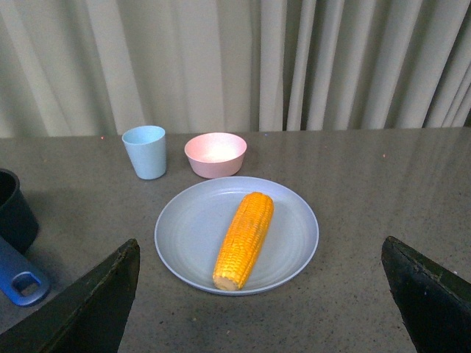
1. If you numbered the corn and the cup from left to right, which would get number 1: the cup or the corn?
the cup
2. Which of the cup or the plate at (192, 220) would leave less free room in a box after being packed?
the plate
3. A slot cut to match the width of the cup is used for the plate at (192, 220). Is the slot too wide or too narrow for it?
too narrow
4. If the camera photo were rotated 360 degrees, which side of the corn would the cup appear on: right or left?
left
